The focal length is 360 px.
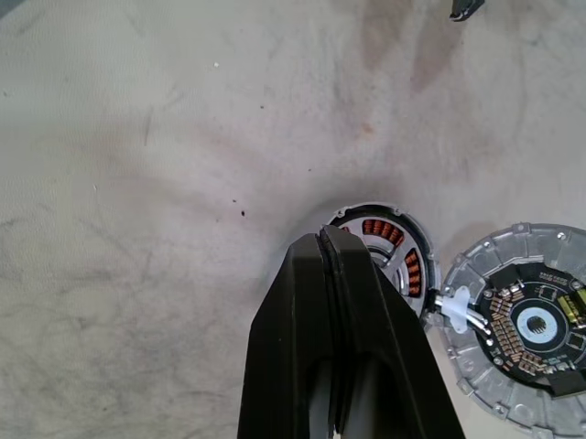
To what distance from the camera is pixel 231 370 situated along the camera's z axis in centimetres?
18.8

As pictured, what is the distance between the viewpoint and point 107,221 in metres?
0.157

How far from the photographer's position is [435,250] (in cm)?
18.6

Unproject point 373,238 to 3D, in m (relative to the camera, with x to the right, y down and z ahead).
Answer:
(0.041, 0.009, 0.174)

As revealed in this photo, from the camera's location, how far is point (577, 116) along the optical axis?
0.881 feet

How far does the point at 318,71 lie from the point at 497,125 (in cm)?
13.6

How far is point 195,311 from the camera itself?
7.00 inches

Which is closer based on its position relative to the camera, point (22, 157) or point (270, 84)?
point (22, 157)

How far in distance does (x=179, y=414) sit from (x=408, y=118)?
204mm

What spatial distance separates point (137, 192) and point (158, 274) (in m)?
0.039

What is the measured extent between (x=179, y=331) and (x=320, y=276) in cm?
12.6

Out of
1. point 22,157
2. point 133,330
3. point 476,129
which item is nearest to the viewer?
point 22,157

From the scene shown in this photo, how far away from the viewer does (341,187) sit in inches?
7.82

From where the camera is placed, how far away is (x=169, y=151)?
0.164 m

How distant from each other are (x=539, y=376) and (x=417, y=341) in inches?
5.11

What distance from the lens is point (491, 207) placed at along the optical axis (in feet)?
0.797

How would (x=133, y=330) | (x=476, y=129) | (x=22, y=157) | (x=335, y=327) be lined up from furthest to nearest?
(x=476, y=129) → (x=133, y=330) → (x=22, y=157) → (x=335, y=327)

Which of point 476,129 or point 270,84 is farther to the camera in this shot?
point 476,129

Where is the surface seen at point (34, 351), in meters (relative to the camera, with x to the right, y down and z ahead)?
(-0.108, 0.056, 0.152)

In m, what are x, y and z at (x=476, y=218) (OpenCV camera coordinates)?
(0.125, -0.001, 0.238)

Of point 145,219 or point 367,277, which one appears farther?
point 145,219

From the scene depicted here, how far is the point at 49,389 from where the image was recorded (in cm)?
15.6

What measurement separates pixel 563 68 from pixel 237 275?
0.275 metres
